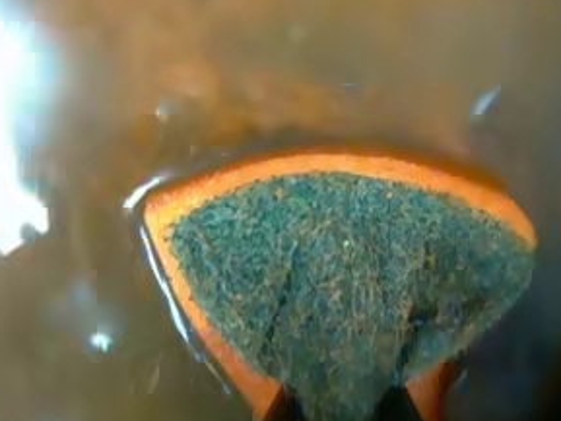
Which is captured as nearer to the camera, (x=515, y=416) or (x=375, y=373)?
(x=375, y=373)

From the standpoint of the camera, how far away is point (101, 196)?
102 millimetres

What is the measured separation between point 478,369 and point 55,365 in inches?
2.70

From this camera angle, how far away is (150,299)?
103 mm

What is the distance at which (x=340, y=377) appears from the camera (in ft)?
0.283

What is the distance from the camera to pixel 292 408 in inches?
3.16

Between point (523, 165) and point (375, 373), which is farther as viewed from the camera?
point (523, 165)

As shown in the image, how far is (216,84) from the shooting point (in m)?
0.103

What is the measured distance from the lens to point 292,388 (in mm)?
86

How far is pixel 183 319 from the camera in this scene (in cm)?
10.2

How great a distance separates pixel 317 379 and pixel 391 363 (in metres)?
0.010

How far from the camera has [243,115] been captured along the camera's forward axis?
0.103m

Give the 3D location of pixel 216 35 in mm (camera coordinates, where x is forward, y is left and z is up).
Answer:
(103, 10, 29)

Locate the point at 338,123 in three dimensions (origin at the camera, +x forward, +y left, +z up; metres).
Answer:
(0.103, -0.010, 0.014)

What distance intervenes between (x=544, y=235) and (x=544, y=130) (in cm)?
1.9

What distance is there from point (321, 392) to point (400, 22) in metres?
0.062

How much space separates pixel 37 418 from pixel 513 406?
78mm

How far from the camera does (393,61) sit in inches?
4.13

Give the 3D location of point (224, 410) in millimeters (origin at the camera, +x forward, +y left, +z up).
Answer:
(106, 9, -33)

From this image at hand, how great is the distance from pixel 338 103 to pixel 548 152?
3.9 centimetres
